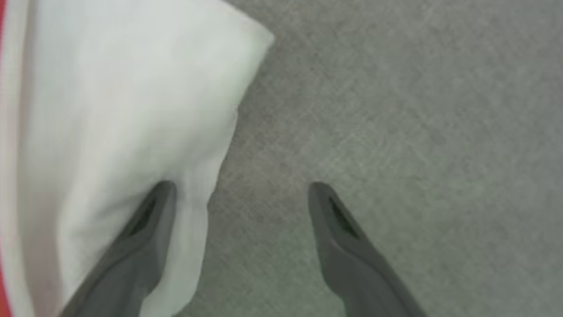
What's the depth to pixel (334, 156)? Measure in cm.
It's 12 cm away.
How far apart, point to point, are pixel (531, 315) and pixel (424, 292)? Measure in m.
Around 0.07 m.
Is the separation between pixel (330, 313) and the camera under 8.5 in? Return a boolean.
true
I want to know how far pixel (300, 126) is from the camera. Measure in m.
Close to 0.12 m.
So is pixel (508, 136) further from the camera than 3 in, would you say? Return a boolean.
true
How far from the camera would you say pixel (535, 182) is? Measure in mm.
Somewhere near 156 mm.
